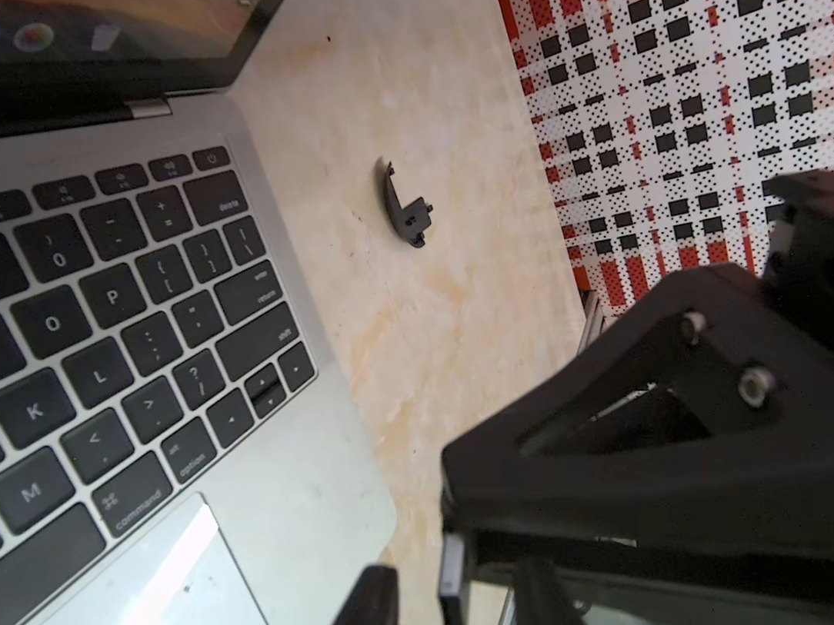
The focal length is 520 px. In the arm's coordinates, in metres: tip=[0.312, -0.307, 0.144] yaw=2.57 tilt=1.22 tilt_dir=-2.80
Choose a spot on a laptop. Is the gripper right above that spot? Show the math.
Laptop: pixel (51, 514)
Where the gripper would land: (95, 562)
Offset right in the image ≈ -0.014 m
Offset up in the image ≈ 0.012 m
Image right, in the arm's axes = (cos(yaw), sin(yaw)) = (cos(2.57), sin(2.57)) = (-0.841, 0.541)
Image up, in the arm's axes = (-sin(yaw), cos(yaw)) = (-0.541, -0.841)
Move = offset right × image right + offset up × image up = -0.014 × (-0.841, 0.541) + 0.012 × (-0.541, -0.841) = (0.005, -0.018) m
Goal = tip + move = (0.312, -0.307) + (0.005, -0.018) = (0.317, -0.325) m
Distance to move = √(0.005² + (-0.018)²) = 0.019 m
Lined up (within 0.02 m)? 0.019 < 0.02, so yes
